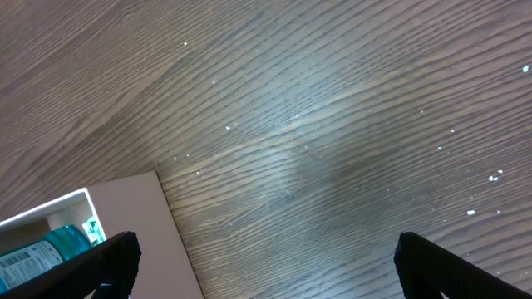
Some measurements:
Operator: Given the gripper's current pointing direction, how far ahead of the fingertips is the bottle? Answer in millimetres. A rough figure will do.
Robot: 178 mm
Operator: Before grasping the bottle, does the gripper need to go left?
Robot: yes
